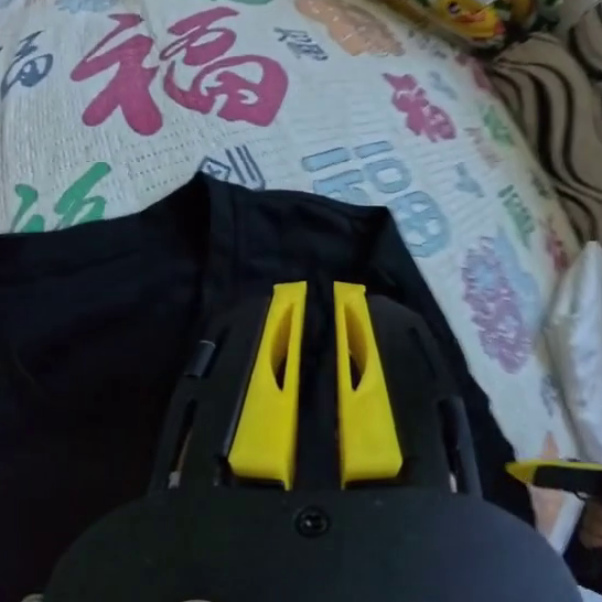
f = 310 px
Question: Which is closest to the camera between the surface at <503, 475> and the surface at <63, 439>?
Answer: the surface at <63, 439>

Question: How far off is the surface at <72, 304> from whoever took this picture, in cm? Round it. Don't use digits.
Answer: sixteen centimetres

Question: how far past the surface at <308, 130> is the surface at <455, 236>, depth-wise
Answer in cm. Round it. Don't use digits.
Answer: five centimetres

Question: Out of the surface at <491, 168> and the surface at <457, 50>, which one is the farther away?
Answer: the surface at <457, 50>

